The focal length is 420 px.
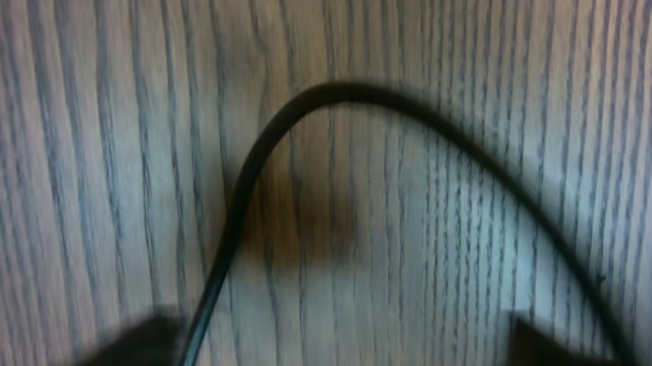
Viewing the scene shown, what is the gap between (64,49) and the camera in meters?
0.126

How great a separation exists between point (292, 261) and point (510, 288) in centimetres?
8.3

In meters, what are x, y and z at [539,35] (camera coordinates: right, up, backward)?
(0.074, 0.051, -0.137)

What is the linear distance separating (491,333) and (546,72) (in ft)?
0.324

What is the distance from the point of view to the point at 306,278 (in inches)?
5.72

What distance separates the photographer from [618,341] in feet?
0.535

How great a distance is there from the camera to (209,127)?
13.3 cm

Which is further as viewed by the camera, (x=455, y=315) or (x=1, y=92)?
(x=455, y=315)

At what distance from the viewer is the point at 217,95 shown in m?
0.132

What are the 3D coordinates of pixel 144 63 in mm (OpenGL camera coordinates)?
(-55, 37, -128)

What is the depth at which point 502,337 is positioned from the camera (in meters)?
0.157

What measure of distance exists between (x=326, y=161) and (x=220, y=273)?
2.03 inches

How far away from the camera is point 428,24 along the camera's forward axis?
134 millimetres

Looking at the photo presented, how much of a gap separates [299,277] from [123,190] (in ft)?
0.208

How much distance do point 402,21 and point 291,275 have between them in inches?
3.66

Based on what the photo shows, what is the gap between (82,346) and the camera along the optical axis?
142 mm

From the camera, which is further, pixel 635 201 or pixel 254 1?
pixel 635 201

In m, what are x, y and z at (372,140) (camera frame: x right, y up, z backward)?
(0.016, 0.014, -0.139)

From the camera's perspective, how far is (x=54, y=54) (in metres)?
0.125

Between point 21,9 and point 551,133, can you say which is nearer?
point 21,9

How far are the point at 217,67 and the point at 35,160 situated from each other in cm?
6.2
